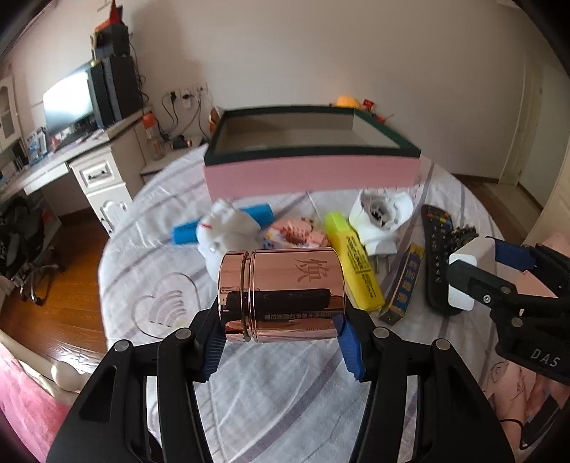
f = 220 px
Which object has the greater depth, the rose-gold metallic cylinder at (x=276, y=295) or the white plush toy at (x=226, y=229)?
The white plush toy.
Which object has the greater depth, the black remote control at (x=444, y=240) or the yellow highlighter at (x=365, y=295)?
The black remote control.
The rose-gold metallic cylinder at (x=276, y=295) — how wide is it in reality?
5.1 cm.
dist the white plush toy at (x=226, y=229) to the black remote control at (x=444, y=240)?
21.2 cm.
